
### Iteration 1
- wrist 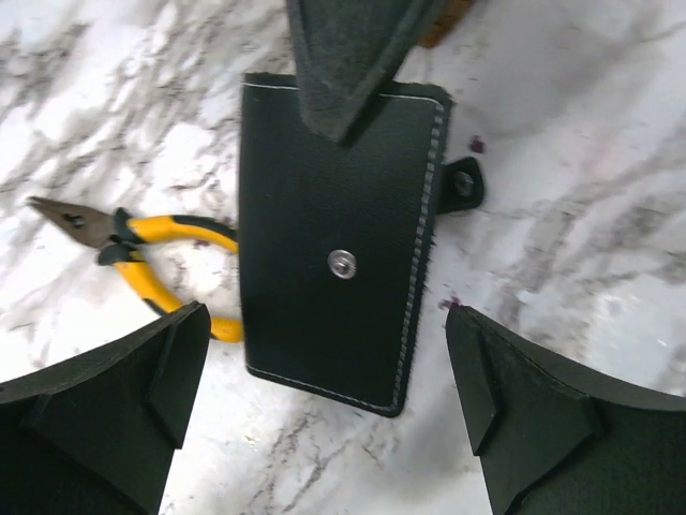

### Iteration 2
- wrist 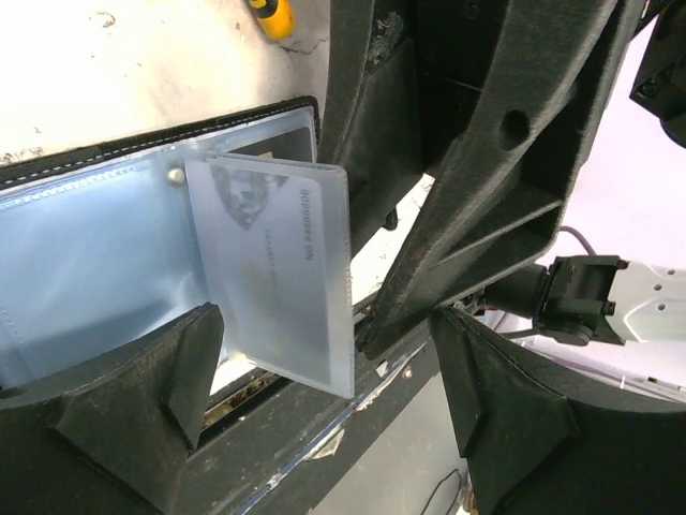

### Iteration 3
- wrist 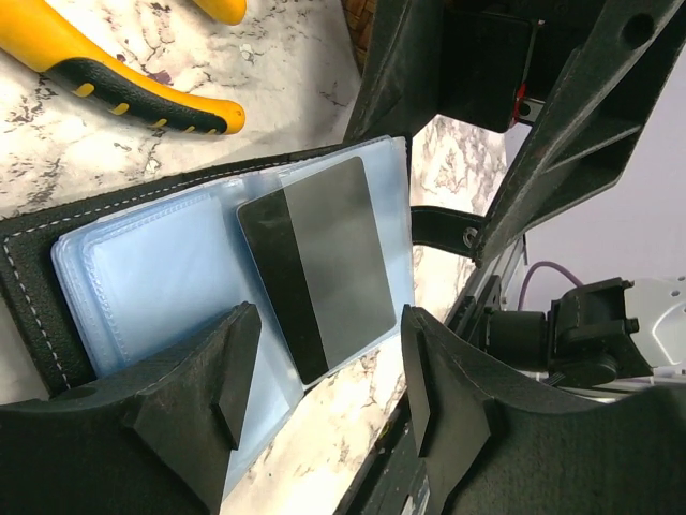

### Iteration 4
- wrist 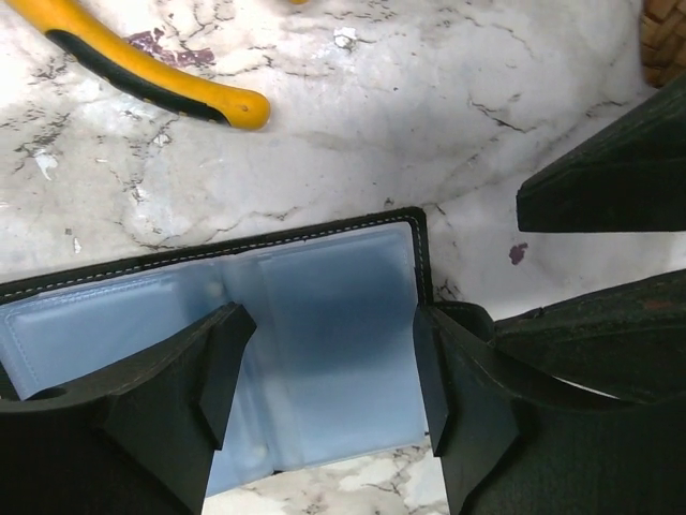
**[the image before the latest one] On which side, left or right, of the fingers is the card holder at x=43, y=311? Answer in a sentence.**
To line up with the card holder at x=43, y=311, the gripper must shift left.

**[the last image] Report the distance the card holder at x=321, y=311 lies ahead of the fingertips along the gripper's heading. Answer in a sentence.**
Depth-wise, along the approach, the card holder at x=321, y=311 lies in front of the fingers by 0.7 cm.

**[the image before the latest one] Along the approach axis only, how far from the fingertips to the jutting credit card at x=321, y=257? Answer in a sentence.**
The approach depth from the fingertips to the jutting credit card at x=321, y=257 is about 2.4 cm.

